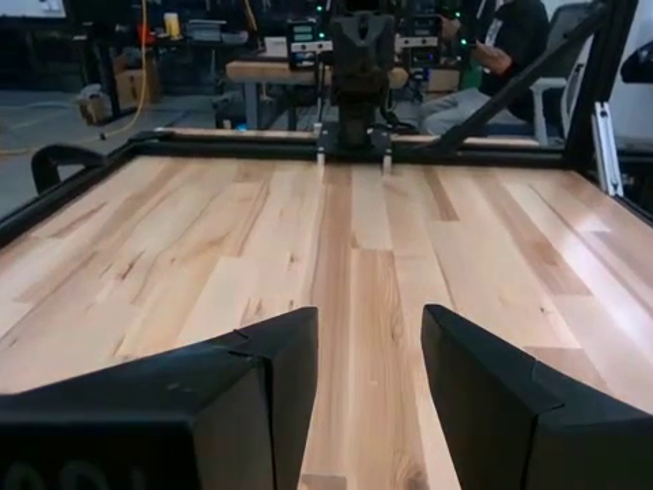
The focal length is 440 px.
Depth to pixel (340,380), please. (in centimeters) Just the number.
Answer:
30.2
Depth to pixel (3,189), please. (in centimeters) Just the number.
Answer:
284.0
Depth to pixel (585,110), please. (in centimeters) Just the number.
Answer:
69.8
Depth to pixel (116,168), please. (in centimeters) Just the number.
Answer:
68.1
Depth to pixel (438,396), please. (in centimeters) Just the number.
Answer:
9.3
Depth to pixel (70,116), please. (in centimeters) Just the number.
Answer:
437.3
